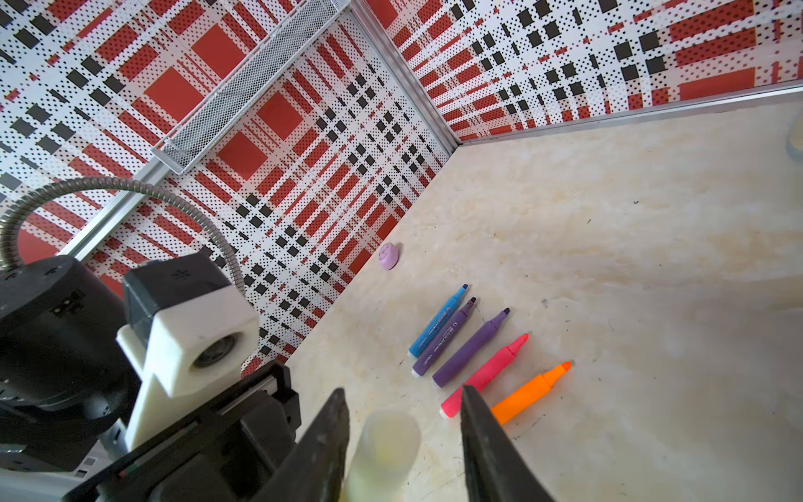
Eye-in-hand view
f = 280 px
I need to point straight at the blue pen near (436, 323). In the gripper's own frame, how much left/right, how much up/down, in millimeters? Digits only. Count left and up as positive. -42, -175
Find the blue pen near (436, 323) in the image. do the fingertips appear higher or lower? Lower.
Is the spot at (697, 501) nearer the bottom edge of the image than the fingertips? Yes.
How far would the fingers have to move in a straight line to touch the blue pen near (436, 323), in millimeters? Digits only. 303
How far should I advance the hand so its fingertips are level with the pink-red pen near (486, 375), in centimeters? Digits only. 15.0
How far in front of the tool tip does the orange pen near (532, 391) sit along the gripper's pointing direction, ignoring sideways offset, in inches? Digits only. 4.5
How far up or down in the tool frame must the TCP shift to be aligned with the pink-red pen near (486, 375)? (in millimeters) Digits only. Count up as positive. -162
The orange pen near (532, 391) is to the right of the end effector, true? Yes.
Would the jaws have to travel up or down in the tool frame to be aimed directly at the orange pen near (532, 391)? down
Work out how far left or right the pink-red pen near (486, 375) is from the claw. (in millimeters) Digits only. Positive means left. -86
